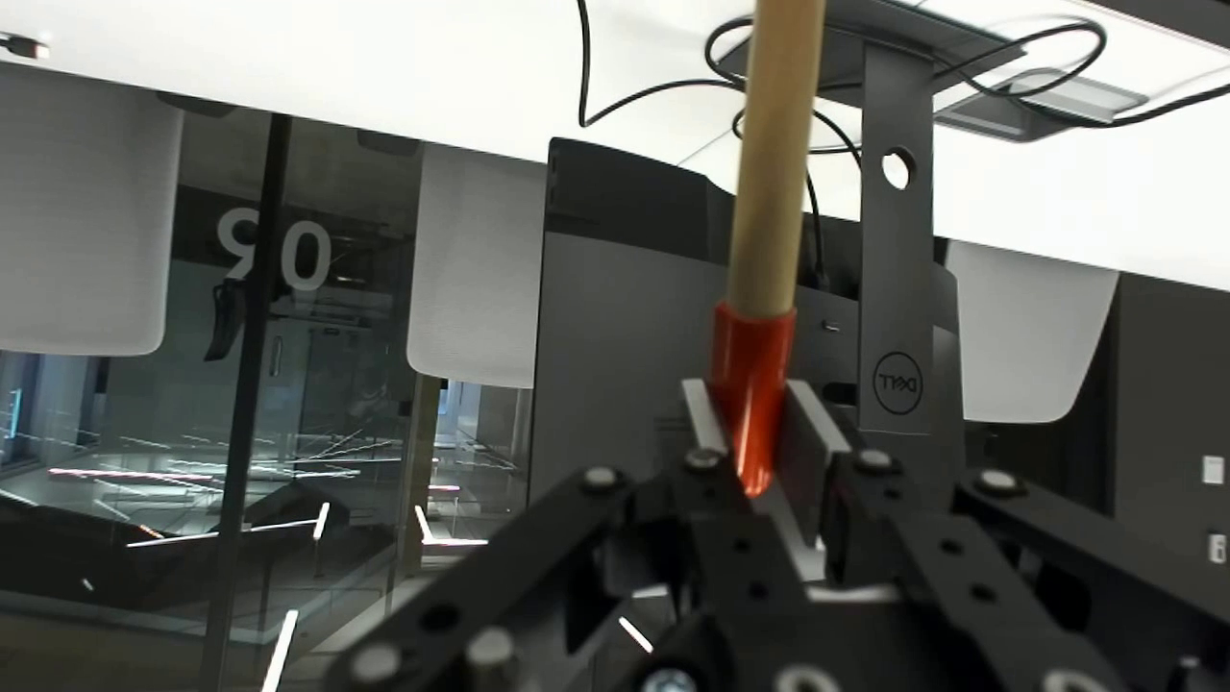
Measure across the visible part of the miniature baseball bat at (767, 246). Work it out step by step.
True size ≈ 1.5 cm
Endpoints: (730, 243), (799, 249)
Apparent size = sqrt((799 - 730)^2 + (249 - 243)^2) = 69 px
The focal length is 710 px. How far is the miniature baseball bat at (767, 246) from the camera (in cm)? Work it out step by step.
Distance from the camera = focal length * true size / apparent size = 710 * 1.5 / 69 = 15.4 cm
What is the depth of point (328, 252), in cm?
483.8
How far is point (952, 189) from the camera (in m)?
1.08
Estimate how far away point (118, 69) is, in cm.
91.4
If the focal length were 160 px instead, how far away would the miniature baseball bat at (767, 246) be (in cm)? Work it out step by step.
Distance from the camera = focal length * true size / apparent size = 160 * 1.5 / 69 = 3.5 cm
